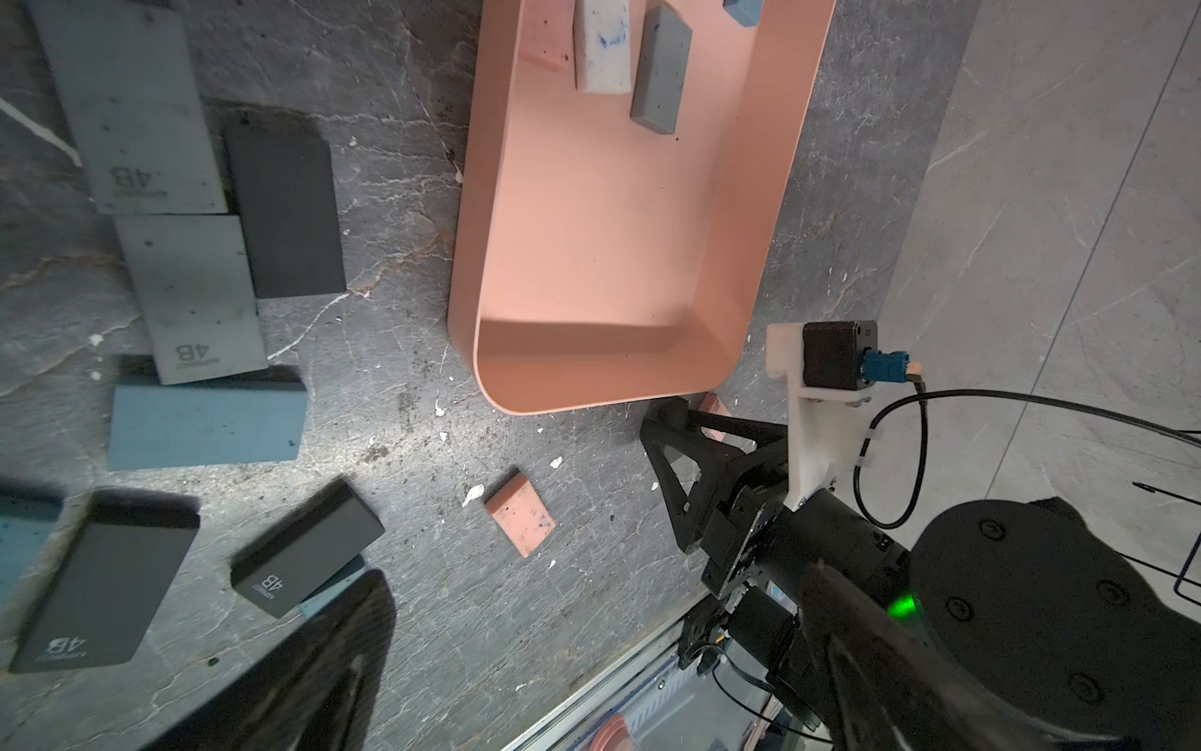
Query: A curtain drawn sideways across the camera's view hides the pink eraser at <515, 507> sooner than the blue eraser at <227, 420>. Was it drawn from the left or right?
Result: right
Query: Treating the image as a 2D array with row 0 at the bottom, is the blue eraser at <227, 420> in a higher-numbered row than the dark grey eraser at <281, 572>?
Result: yes
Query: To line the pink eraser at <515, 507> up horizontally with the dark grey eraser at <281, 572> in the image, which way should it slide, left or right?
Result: left
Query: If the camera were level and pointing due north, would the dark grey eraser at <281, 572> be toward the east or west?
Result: west
